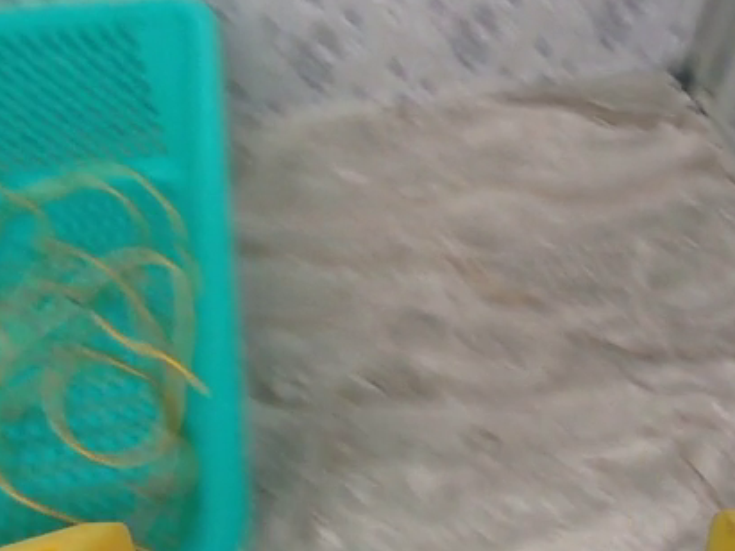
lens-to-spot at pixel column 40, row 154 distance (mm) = 450
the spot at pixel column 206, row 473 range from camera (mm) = 221
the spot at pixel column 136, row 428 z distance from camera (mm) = 344
